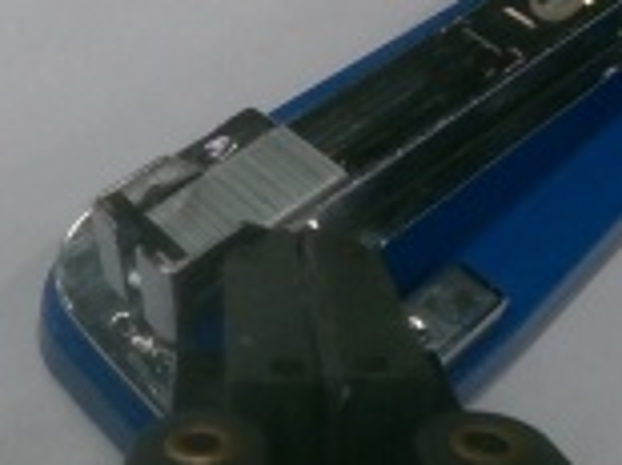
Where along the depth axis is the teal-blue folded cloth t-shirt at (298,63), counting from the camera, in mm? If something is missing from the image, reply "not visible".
not visible

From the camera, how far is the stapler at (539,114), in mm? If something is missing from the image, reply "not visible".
135 mm

